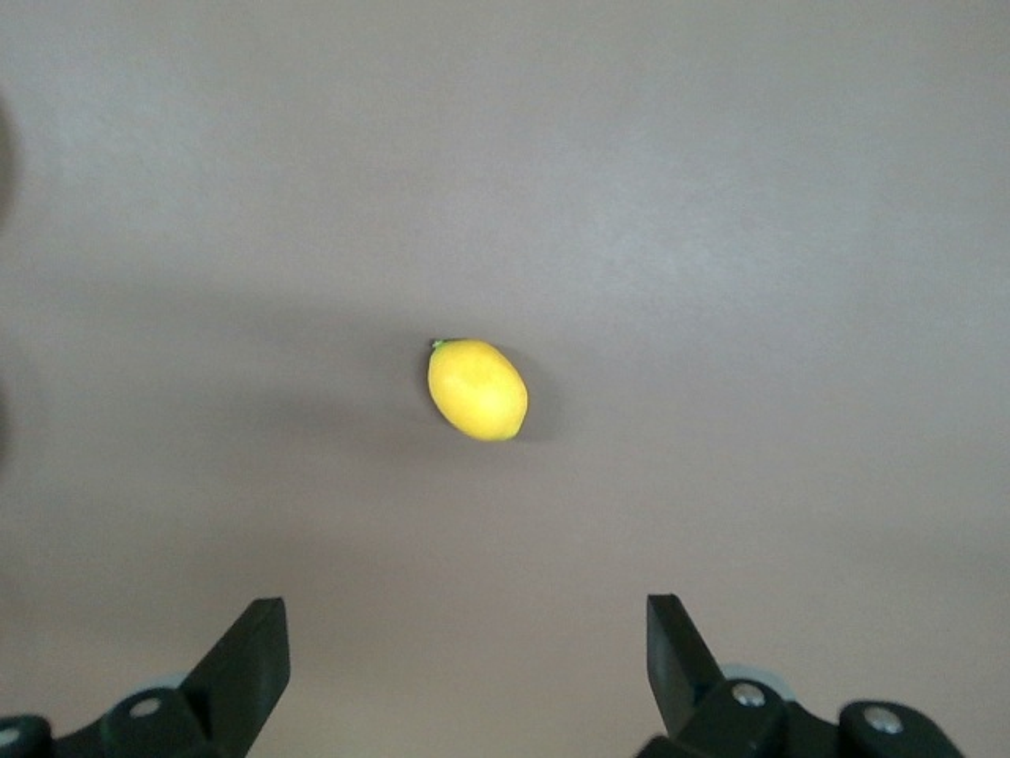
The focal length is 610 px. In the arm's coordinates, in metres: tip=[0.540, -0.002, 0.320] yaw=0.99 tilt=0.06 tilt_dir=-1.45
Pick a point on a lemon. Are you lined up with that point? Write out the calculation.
Lemon: pixel (478, 390)
Spot straight below the gripper: (508, 405)
Offset right in the picture ≈ -0.021 m
Offset up in the picture ≈ 0.012 m
Picture right, in the arm's axes = (cos(yaw), sin(yaw)) = (cos(0.99), sin(0.99)) = (0.549, 0.836)
Picture up, in the arm's axes = (-sin(yaw), cos(yaw)) = (-0.836, 0.549)
Move = offset right × picture right + offset up × picture up = -0.021 × (0.549, 0.836) + 0.012 × (-0.836, 0.549) = (-0.022, -0.011) m
New position = tip + move = (0.540, -0.002) + (-0.022, -0.011) = (0.518, -0.013) m
Distance to move = √((-0.022)² + (-0.011)²) = 0.025 m
Lined up (within 0.02 m)? 0.025 ≥ 0.02, so no
